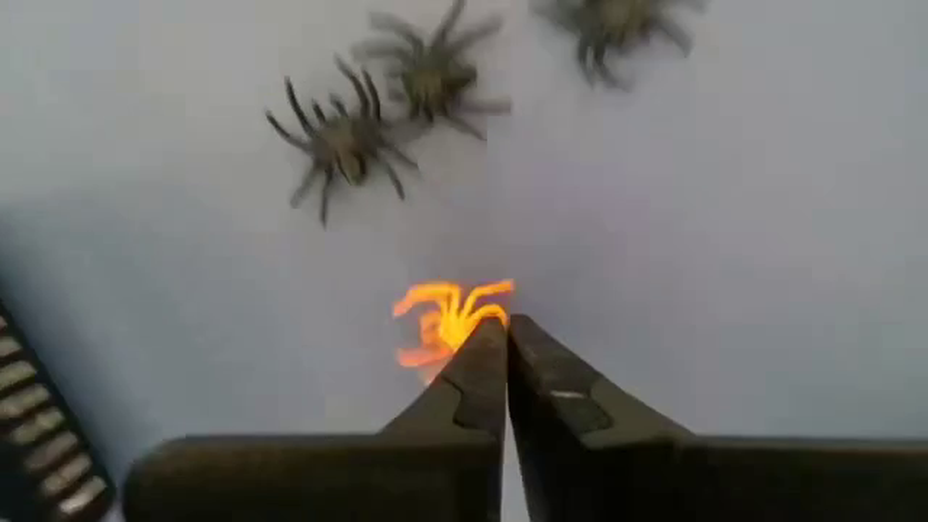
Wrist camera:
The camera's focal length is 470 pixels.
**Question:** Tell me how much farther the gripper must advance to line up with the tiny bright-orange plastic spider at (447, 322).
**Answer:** About 0.006 m, forward only.

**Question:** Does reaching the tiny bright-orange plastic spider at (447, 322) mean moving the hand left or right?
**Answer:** From what I can see, left.

